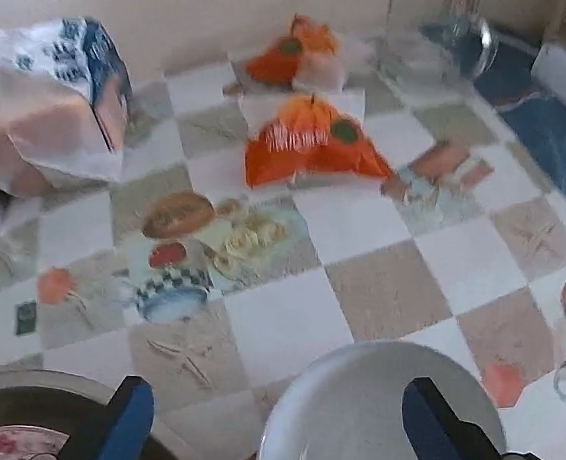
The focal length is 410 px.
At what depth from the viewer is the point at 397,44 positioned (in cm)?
36.6

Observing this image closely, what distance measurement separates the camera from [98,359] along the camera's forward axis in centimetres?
22.9

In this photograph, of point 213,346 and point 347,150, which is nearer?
point 213,346

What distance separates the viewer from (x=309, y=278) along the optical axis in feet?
0.838

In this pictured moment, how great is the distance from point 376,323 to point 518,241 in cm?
13.1

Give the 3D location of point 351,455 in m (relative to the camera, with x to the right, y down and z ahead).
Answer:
(0.035, 0.111, 0.176)

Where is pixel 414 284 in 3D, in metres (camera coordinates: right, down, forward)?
(0.085, 0.034, 0.250)

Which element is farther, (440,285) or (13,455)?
(440,285)

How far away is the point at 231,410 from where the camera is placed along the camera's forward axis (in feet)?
0.693

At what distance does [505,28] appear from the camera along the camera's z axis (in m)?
0.447

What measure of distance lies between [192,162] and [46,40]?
0.156m

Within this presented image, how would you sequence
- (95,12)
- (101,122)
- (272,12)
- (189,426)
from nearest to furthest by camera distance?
1. (189,426)
2. (101,122)
3. (95,12)
4. (272,12)

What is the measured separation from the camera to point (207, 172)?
308 millimetres

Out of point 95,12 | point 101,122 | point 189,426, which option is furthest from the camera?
point 95,12

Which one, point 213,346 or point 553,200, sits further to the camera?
point 553,200

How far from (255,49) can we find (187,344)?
1.038ft

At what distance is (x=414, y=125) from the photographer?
33.2cm

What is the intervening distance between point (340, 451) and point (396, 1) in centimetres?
37.0

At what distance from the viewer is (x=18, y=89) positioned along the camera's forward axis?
22.6 cm

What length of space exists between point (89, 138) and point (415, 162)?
0.248 m

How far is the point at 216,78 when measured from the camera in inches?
14.95

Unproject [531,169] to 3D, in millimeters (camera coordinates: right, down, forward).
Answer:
(214, -58, 302)

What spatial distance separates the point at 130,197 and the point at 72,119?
0.261 ft
